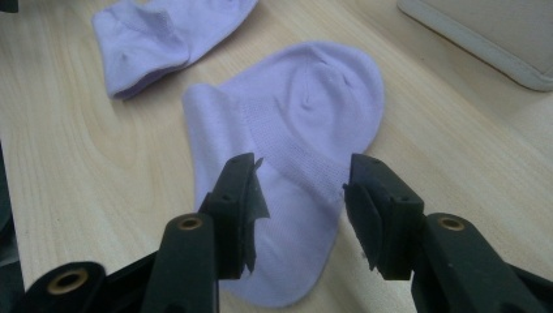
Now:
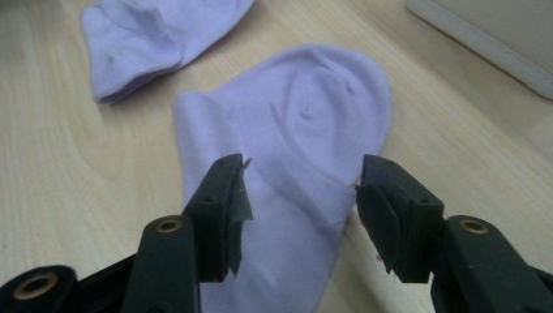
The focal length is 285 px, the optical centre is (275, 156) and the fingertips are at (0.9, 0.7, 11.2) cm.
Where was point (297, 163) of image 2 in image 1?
[299, 147]
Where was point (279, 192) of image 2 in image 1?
[284, 174]
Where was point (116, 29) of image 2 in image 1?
[127, 31]
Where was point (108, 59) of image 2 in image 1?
[122, 57]
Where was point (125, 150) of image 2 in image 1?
[138, 142]
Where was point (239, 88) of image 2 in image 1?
[244, 82]
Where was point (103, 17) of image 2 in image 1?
[115, 20]
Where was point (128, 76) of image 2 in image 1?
[141, 72]
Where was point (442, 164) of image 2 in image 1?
[433, 148]
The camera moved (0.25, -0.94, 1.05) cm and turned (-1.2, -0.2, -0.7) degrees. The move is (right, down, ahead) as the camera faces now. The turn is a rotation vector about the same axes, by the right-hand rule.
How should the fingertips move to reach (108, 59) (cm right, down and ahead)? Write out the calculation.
In image 1: (122, 57)
Lens distortion: small
Corrected for the turn = (122, 57) rotated by (1.2, 0.2, 0.7) degrees = (123, 49)
Parallax in x = 123 − 108 = 15 px
Pixels from centre = 123 − 275 = -152 px
Depth = (focal length × move right − pixels from centre × move ahead) / parallax = (285 × 0.25 − (-152) × 1.05) / 15 = (71.25 − (-159.6)) / 15 = 230.85 / 15 = 15.4 cm
Right of the camera = (x − centre x) × depth / focal length = (108 − 275) × 15.4 / 285 = -9.0 cm
Down from the camera = (y − centre y) × depth / focal length = (59 − 156) × 15.4 / 285 = -5.2 cm
From the fingertips = (right, down, depth) − fingertips = (-9.0, -5.2, 15.4) − (0.9, 0.7, 11.2) = (-9.9, -5.9, 4.2) cm
Between the fingers? no
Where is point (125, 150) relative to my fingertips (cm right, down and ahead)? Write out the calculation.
In image 1: (138, 142)
Lens distortion: small
Corrected for the turn = (138, 142) rotated by (1.2, 0.2, 0.7) degrees = (139, 134)
Parallax in y = 134 − 150 = -16 px
Pixels from centre = 134 − 156 = -22 px
Depth = (focal length × move down − pixels from centre × move ahead) / parallax = (285 × (-0.94) − (-22) × 1.05) / (-16) = (-267.9 − (-23.1)) / (-16) = -244.8 / (-16) = 15.3 cm
Right of the camera = (x − centre x) × depth / focal length = (125 − 275) × 15.3 / 285 = -8.1 cm
Down from the camera = (y − centre y) × depth / focal length = (150 − 156) × 15.3 / 285 = -0.3 cm
From the fingertips = (right, down, depth) − fingertips = (-8.1, -0.3, 15.3) − (0.9, 0.7, 11.2) = (-9.0, -1.0, 4.1) cm
Between the fingers? no
